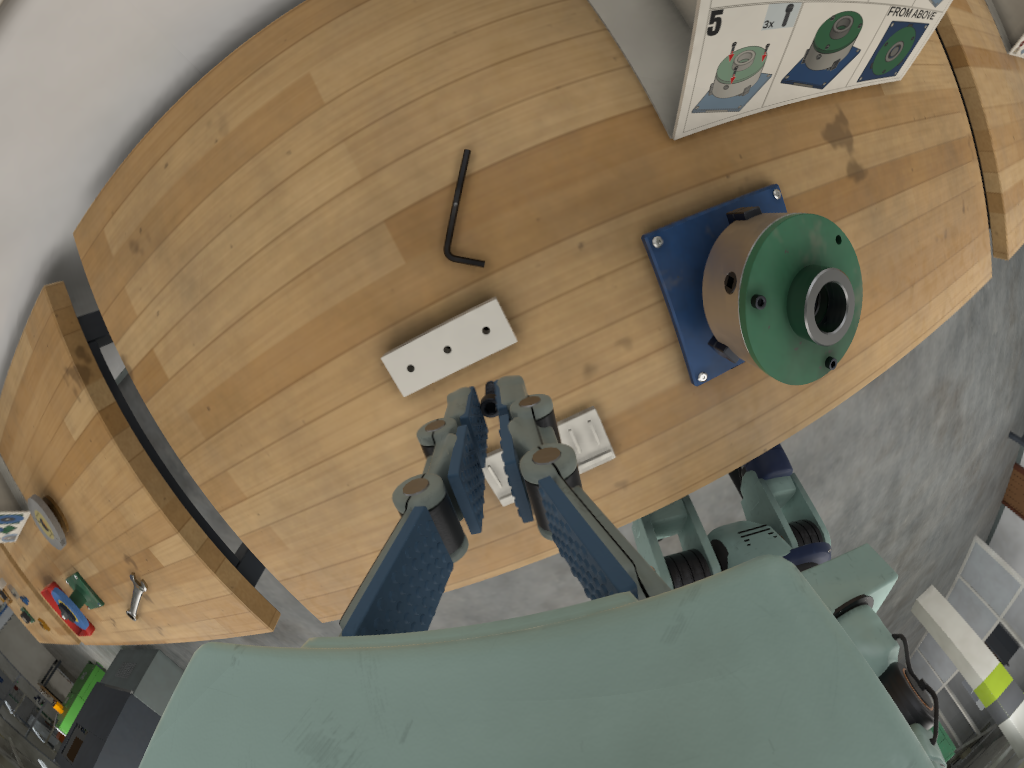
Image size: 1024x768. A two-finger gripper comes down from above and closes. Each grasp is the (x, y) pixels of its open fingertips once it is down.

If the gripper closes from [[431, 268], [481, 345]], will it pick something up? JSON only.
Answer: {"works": false, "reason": "finger_hits_object"}

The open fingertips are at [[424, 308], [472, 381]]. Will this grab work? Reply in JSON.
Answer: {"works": true}

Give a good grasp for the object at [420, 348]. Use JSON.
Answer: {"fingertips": [[431, 314], [465, 376]]}

